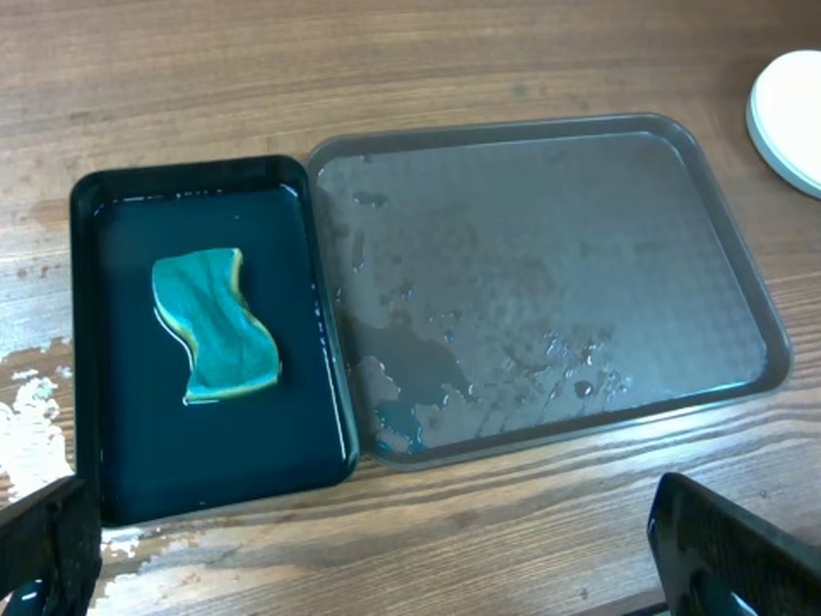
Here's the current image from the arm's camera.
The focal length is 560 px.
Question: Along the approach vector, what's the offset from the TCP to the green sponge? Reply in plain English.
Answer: Along the gripper's pointing direction, the green sponge lies ahead of the fingertips by 301 mm.

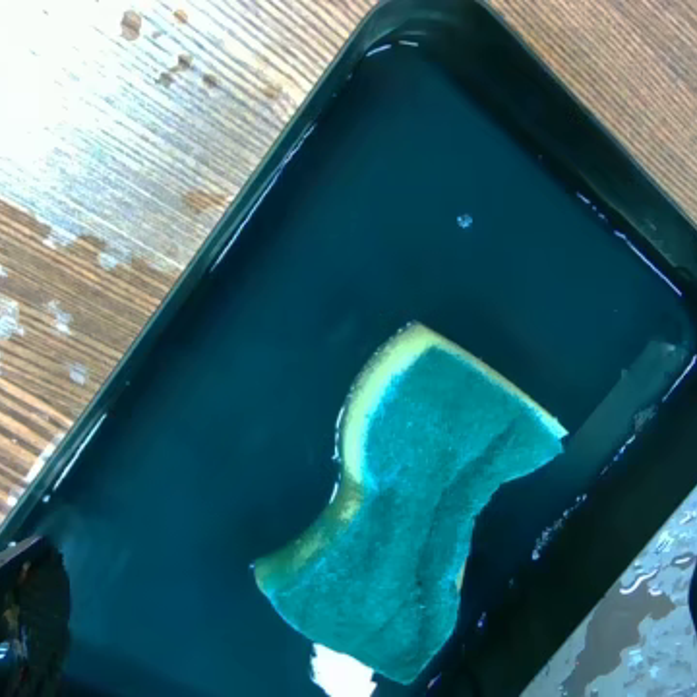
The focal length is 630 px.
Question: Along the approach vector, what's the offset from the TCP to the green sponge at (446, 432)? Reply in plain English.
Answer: Along the gripper's pointing direction, the green sponge lies ahead of the fingertips by 103 mm.

